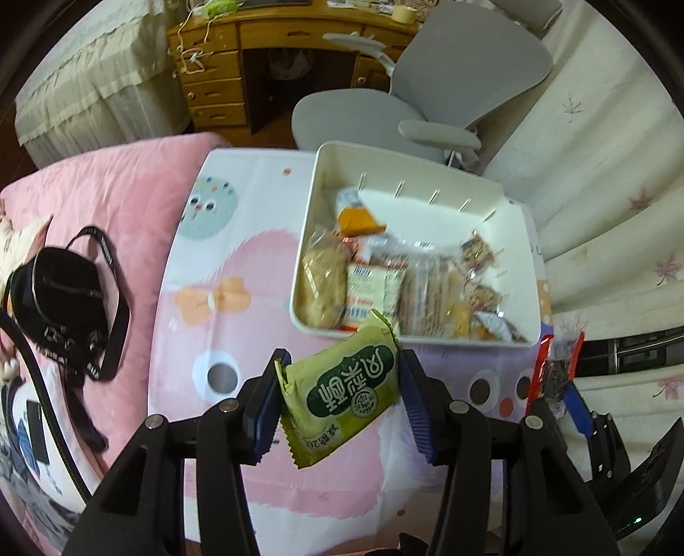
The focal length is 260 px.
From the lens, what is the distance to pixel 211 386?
0.289 meters

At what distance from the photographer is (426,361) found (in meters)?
0.332

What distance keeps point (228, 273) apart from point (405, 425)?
1.018 ft

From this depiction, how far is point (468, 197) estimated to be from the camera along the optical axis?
14.65 inches

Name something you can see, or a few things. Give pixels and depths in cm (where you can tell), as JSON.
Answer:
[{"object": "grey office chair", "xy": [432, 107], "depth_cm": 61.9}, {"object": "green snack packet", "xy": [342, 398], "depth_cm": 9.8}, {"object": "black bag", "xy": [56, 300]}, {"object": "white bin", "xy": [520, 257], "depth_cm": 32.4}, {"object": "wooden desk", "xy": [222, 69]}]

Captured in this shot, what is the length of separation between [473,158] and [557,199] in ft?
0.908

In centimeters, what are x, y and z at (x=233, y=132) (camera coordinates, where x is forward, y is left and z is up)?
(117.2, 58.9, 86.7)

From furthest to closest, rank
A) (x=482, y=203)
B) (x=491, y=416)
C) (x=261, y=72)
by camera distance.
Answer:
(x=261, y=72) > (x=482, y=203) > (x=491, y=416)

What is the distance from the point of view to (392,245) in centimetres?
29.1

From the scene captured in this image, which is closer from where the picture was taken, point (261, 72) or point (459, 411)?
point (459, 411)

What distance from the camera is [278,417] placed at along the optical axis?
0.089 m

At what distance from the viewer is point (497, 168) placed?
20.91 inches

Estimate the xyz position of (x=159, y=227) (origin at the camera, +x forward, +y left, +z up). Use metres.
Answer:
(0.463, 0.393, 0.136)

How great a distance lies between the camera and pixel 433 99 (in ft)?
1.963

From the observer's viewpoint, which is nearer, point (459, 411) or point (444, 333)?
point (459, 411)

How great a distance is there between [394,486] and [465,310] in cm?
26.2

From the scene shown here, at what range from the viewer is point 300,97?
4.111ft

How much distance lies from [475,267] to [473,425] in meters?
0.344
